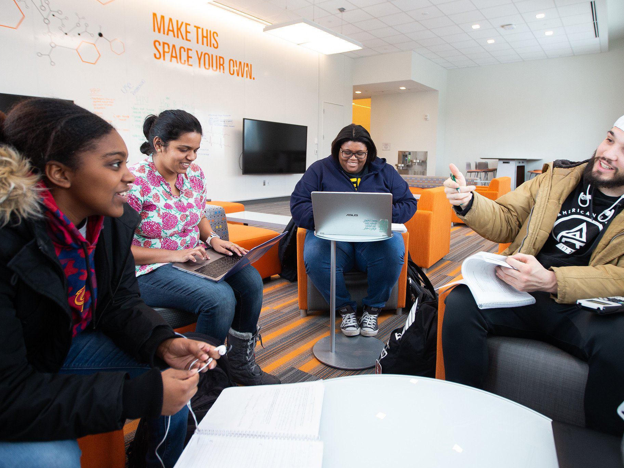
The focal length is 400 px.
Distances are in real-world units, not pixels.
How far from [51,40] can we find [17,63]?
460 mm

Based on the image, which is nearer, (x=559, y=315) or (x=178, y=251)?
(x=559, y=315)

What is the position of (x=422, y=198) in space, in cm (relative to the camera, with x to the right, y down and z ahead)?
(100, -32, 352)

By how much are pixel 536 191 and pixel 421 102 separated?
9372mm

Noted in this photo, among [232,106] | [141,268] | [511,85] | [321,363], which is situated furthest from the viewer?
[511,85]

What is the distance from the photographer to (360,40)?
314 inches

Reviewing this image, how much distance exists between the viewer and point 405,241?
2574mm

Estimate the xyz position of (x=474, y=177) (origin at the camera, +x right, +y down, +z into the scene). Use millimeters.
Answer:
(3779, -1304, 8992)

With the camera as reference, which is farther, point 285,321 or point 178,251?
point 285,321

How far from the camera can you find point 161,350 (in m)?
1.12

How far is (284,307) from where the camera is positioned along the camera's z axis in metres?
2.85

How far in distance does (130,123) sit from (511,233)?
523cm

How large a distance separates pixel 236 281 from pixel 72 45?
4589mm

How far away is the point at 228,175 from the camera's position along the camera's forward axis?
7029 millimetres

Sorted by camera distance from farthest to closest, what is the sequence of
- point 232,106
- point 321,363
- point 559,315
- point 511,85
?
1. point 511,85
2. point 232,106
3. point 321,363
4. point 559,315

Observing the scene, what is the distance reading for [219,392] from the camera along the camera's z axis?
5.64 feet

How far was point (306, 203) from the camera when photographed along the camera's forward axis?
94.9 inches

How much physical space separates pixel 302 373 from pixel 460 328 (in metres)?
0.92

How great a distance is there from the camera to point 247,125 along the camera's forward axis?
701 centimetres

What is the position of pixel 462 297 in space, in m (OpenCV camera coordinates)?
(0.54, 0.23, 1.41)

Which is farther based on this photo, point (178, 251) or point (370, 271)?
point (370, 271)

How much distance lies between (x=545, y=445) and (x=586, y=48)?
1001cm

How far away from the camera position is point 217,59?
646 centimetres
